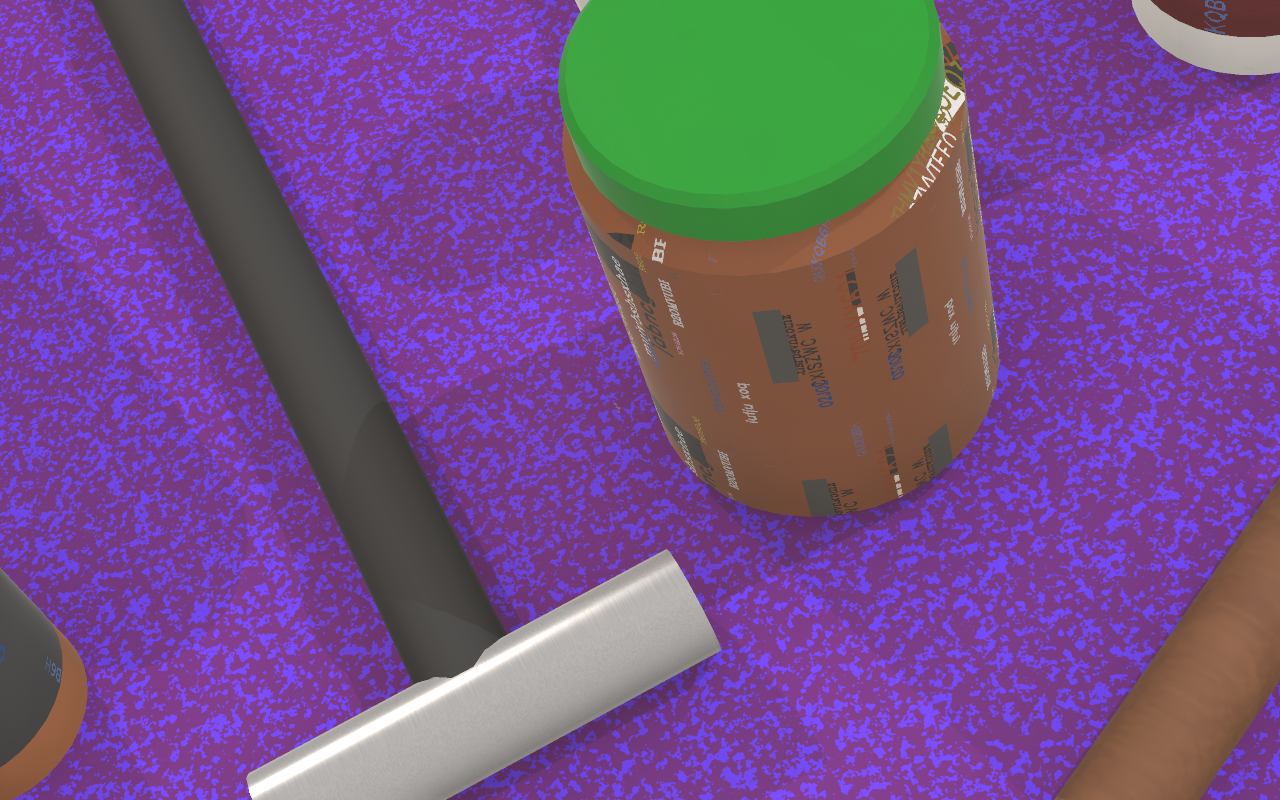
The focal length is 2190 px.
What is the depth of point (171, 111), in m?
0.619
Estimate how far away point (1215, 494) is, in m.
0.514
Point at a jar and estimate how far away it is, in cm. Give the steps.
Location: (788, 237)
Edge pixels: (604, 272), (982, 222)
Size in the image = sqrt((982 - 604)^2 + (272 - 222)^2) = 381 px
Physical size ≈ 8.4 cm
Distance from the camera = focal length * physical size / size in the image = 2190 * 8.4 / 381 = 48.3 cm
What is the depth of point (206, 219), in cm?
59.8
